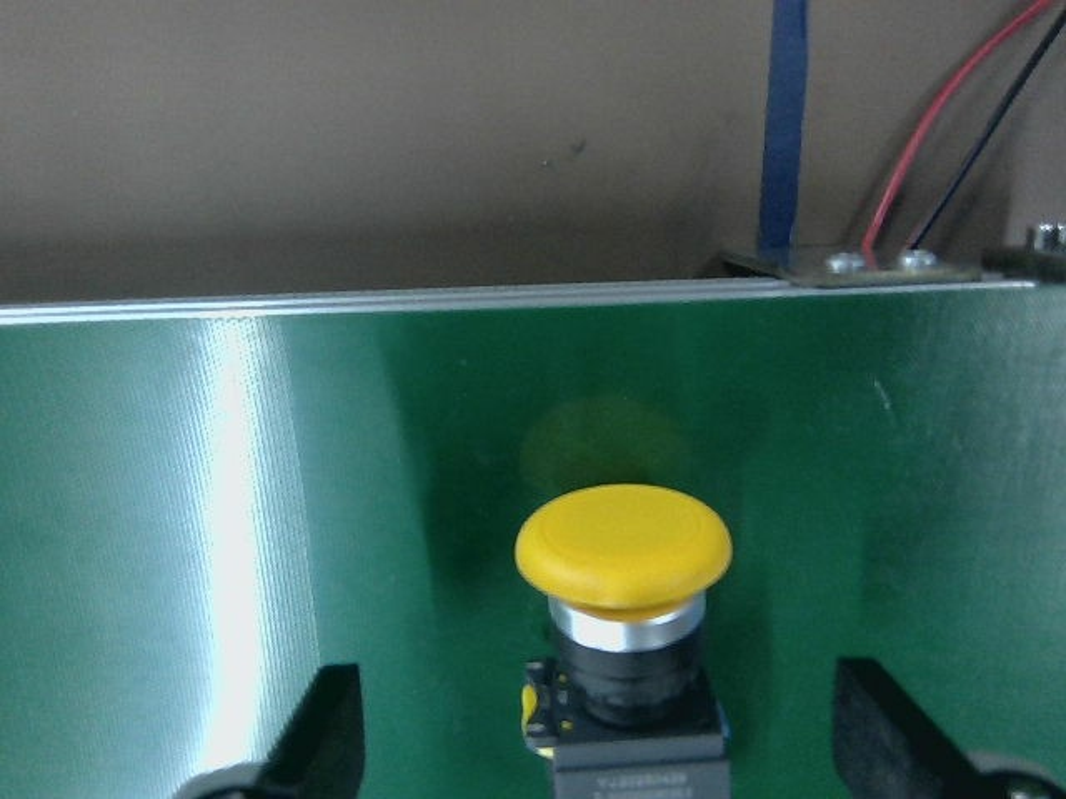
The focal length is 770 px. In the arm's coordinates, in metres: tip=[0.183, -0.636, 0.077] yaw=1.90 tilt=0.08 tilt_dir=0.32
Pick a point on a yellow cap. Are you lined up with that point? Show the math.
Yellow cap: at (620, 550)
Going straight down, the gripper lands at: (593, 678)
Gap right in the picture ≈ 0.004 m
Gap up in the picture ≈ 0.036 m
Picture right, in the arm's axes = (cos(yaw), sin(yaw)) = (cos(1.90), sin(1.90)) = (-0.323, 0.946)
Picture up, in the arm's axes = (-sin(yaw), cos(yaw)) = (-0.946, -0.323)
Move = gap right * picture right + gap up * picture up = 0.004 * (-0.323, 0.946) + 0.036 * (-0.946, -0.323) = (-0.035, -0.008) m
New position = tip + move = (0.183, -0.636) + (-0.035, -0.008) = (0.148, -0.644) m
Distance to move = sqrt((-0.035)^2 + (-0.008)^2) = 0.036 m
Lined up (within 0.02 m)? 0.036 >= 0.02, so no
